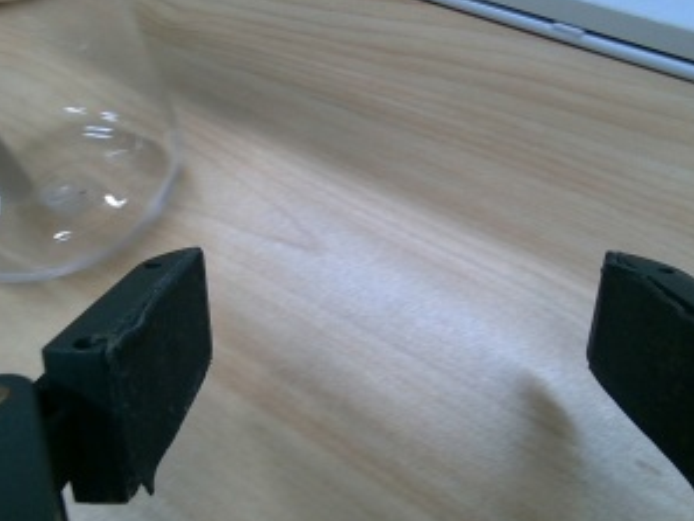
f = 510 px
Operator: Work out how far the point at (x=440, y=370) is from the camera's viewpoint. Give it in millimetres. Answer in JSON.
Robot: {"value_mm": 116}
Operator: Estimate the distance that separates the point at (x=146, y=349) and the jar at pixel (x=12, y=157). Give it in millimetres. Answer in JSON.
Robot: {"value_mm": 95}
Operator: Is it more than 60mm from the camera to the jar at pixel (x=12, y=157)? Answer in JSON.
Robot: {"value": true}
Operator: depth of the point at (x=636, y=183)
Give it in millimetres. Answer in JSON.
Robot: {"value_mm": 142}
